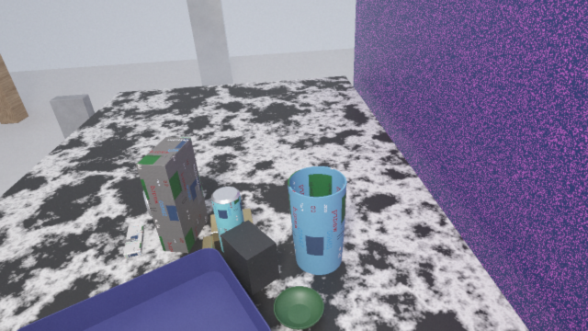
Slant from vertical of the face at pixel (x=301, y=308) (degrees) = 88
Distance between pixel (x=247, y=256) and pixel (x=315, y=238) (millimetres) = 117
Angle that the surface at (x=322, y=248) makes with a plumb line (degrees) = 2
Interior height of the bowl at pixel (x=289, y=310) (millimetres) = 19
